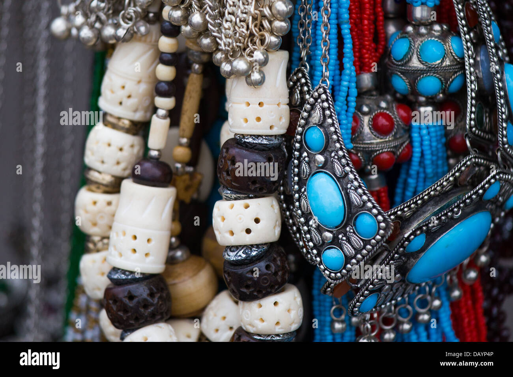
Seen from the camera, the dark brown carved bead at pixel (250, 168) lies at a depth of 24.3 cm.
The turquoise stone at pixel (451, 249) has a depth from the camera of 24.6 cm.
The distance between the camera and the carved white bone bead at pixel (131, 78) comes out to 26.2 cm.
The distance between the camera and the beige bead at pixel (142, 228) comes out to 25.8 cm.
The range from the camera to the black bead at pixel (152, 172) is 26.1 cm.
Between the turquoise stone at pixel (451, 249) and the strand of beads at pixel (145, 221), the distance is 9.9 cm.
